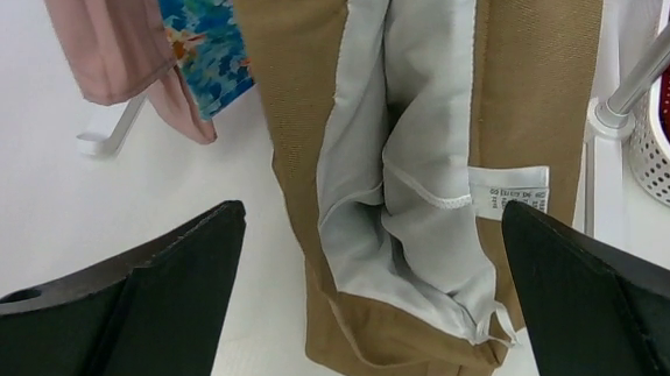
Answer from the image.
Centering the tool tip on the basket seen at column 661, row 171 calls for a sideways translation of 27.9 cm to the right.
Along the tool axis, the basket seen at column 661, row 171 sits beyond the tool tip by 18.9 cm.
